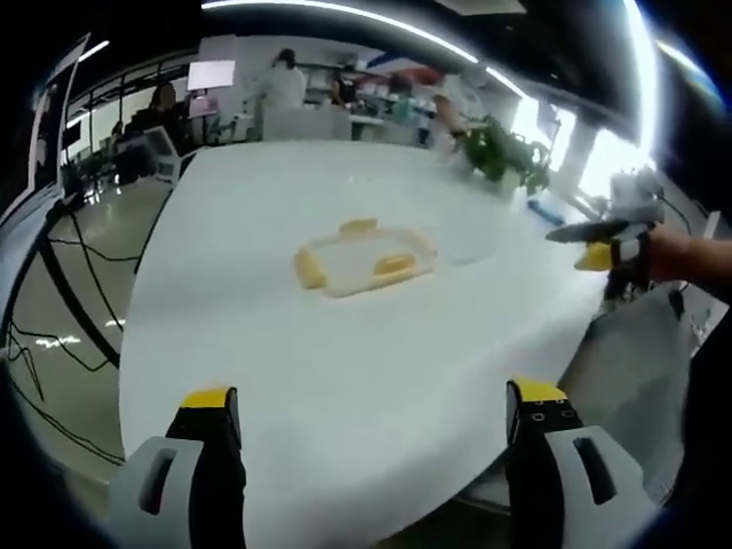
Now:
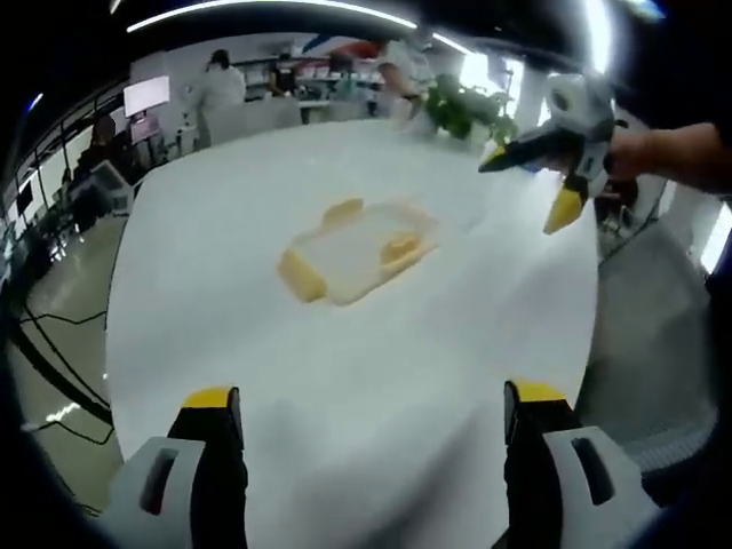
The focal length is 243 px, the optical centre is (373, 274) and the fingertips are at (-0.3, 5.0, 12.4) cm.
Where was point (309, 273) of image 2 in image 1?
[315, 269]
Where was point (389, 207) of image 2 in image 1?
[400, 231]
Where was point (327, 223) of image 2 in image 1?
[342, 234]
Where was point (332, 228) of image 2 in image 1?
[345, 239]
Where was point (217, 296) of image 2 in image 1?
[237, 269]
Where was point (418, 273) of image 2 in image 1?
[406, 289]
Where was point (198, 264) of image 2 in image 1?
[227, 242]
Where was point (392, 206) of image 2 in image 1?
[403, 231]
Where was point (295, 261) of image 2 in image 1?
[306, 258]
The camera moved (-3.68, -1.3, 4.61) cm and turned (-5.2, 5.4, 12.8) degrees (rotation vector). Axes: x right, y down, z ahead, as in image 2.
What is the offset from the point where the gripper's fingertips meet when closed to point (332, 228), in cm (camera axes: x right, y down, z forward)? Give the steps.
Match in image 1: (345, 239)
Lens distortion: small
With the camera's turn undone = (345, 239) rotated by (5.2, -5.4, -12.8) degrees = (311, 225)
Disparity in x = 311 - 332 = -21 px
Pixels from centre = 311 - 373 = -62 px
Depth = (focal length × move right - pixels from centre × move ahead) / disparity = (243 × (-3.68) - (-62) × 4.61) / (-21) = (-894.24 - (-285.82)) / (-21) = -608.42 / (-21) = 29.0 cm
Right of the camera ≈ -5.0 cm
Down from the camera ≈ -5.6 cm
Offset = (right, down, depth) - fingertips = (-5.0, -5.6, 29.0) - (-0.3, 5.0, 12.4) = (-4.7, -10.6, 16.6) cm
Would the fingertips close on that exact spot? no
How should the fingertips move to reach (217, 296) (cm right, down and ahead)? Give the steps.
Match in image 1: (237, 269)
Lens distortion: too large to triangulate
Depth ≈ 20.8 cm
Right of the camera ≈ -15.6 cm
Down from the camera ≈ 2.2 cm
Offset = (right, down, depth) - fingertips = (-15.6, 2.2, 20.8) - (-0.3, 5.0, 12.4) = (-15.3, -2.8, 8.4) cm
Would the fingertips close on that exact spot? no
